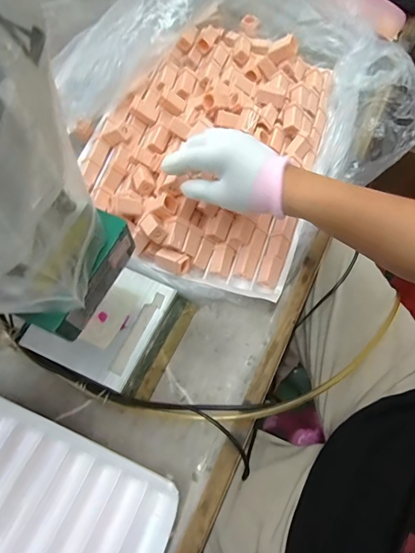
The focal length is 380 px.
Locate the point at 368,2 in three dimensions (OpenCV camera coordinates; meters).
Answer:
(0.245, -0.409, 0.589)

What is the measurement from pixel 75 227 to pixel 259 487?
0.37 metres

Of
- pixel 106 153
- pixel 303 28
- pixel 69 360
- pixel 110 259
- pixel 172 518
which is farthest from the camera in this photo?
pixel 303 28

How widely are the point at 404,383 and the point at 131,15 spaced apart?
0.60 metres

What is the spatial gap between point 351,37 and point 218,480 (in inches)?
24.68

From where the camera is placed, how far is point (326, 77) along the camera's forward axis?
558mm

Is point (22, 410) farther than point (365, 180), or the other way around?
point (365, 180)

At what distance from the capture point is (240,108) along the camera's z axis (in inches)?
20.14

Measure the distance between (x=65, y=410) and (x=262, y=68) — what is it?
1.684ft

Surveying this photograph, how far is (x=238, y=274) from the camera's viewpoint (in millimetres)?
464

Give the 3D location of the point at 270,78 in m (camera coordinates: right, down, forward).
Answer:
(0.092, -0.276, 0.558)

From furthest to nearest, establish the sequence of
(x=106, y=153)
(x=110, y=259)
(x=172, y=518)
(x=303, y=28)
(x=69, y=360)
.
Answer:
(x=303, y=28)
(x=106, y=153)
(x=69, y=360)
(x=172, y=518)
(x=110, y=259)

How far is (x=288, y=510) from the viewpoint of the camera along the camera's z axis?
41.6 centimetres

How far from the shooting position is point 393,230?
35.5cm

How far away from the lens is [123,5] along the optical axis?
1.883ft

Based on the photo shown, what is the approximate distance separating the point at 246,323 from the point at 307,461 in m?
0.20

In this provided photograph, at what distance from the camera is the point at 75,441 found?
0.37m

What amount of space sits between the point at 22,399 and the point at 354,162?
485 mm

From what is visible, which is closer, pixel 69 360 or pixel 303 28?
pixel 69 360

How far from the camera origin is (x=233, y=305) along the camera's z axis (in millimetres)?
454

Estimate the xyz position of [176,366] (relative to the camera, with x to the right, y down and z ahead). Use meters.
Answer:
(-0.034, 0.105, 0.433)

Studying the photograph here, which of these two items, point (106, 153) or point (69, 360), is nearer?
point (69, 360)

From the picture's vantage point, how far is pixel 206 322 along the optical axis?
1.475 feet
